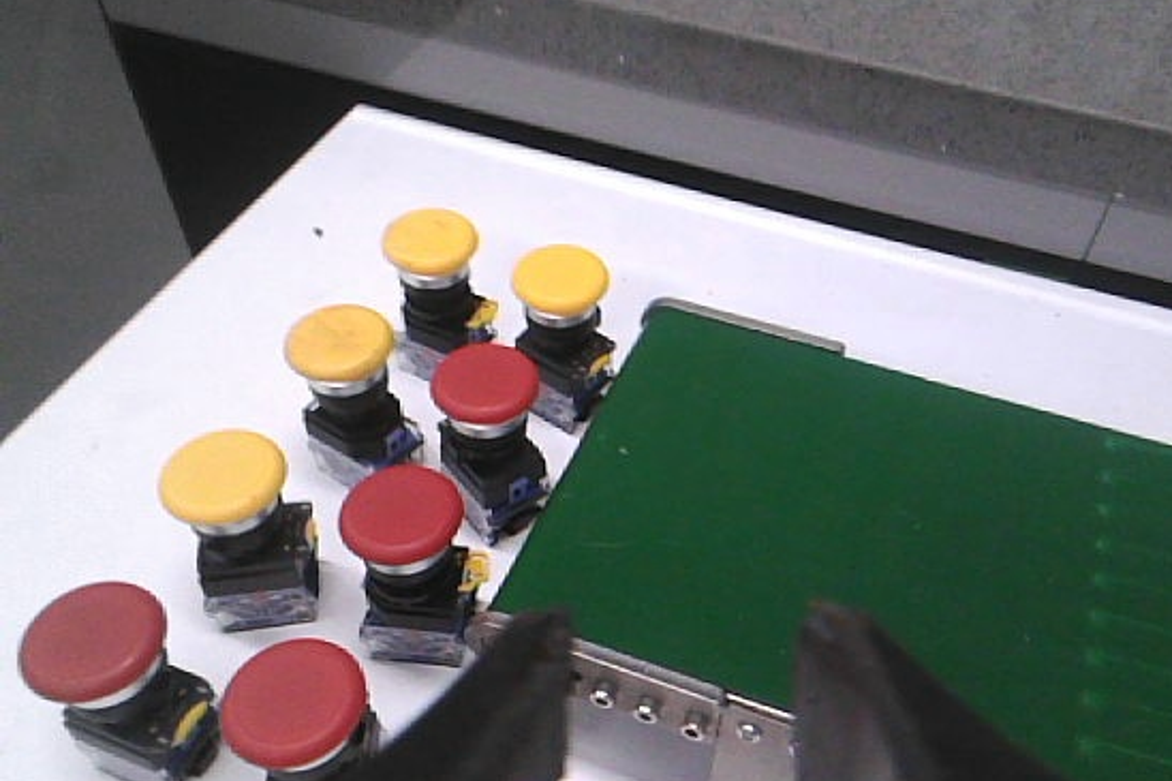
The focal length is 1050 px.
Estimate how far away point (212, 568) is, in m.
0.356
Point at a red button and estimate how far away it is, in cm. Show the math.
Position in the image: (97, 638)
Edges: (22, 642), (163, 642)
Apparent size = 163 − 22 = 141 px
Real size ≈ 3.8 cm
Distance = focal length × real size ÷ apparent size = 1050 × 3.8 ÷ 141 = 28.3 cm
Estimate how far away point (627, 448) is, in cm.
36.2
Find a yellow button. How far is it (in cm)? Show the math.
Position in the image: (221, 478)
Edges: (161, 478), (283, 478)
Apparent size = 283 − 161 = 122 px
Real size ≈ 3.7 cm
Distance = focal length × real size ÷ apparent size = 1050 × 3.7 ÷ 122 = 31.8 cm
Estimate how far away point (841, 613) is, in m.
0.121
